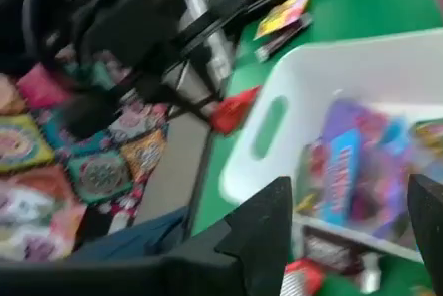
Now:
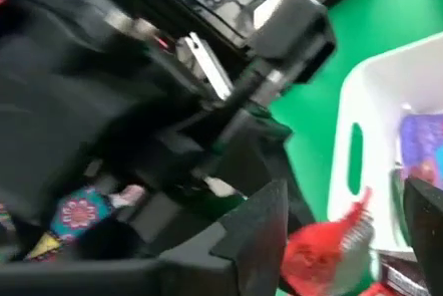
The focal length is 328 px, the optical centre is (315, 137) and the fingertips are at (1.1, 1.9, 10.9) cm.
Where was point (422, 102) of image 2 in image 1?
[351, 94]
